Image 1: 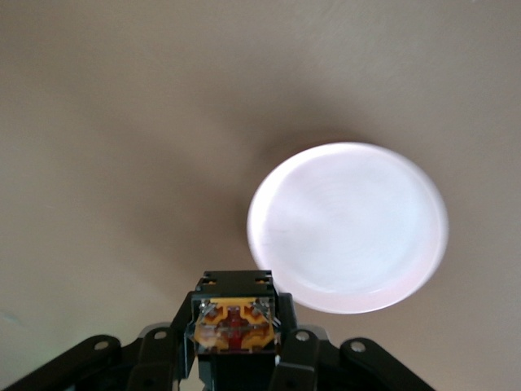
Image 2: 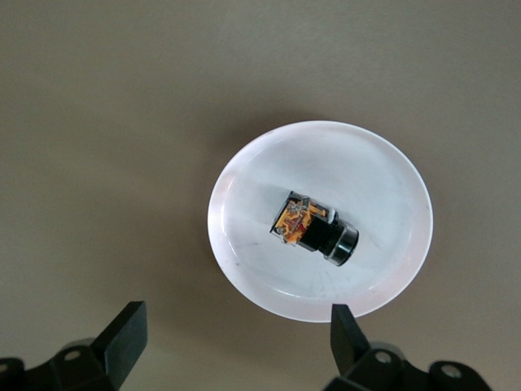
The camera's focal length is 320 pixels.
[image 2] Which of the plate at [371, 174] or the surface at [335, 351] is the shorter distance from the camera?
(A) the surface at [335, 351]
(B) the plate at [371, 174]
(A)
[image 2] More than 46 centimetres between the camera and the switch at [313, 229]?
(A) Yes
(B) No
(B)
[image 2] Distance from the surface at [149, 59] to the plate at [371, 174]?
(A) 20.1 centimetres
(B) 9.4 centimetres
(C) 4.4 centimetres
(A)
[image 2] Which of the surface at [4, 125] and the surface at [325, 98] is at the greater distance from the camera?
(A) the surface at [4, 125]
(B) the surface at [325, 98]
(A)
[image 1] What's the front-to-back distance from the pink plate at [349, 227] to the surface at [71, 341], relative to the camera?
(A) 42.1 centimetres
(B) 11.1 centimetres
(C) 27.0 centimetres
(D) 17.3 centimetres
(D)
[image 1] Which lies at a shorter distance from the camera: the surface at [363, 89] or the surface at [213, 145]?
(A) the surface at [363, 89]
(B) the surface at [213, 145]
(A)
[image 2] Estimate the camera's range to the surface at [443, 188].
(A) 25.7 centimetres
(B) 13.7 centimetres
(A)
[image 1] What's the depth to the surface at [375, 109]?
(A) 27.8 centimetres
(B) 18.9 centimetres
(A)
